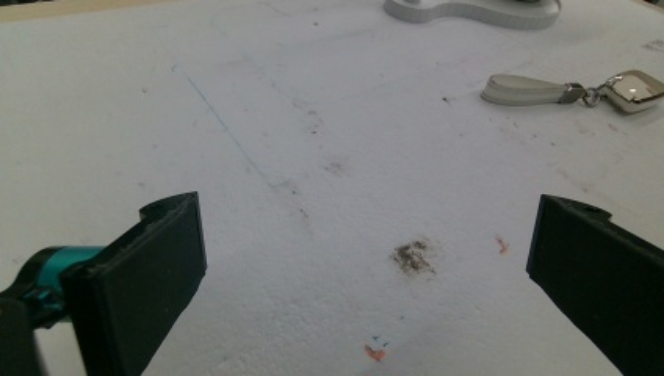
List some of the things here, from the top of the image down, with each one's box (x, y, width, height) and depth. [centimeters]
1. beige strap keychain: [482, 70, 182, 43], 29.8 cm
2. white strap: [481, 75, 105, 32], 28.4 cm

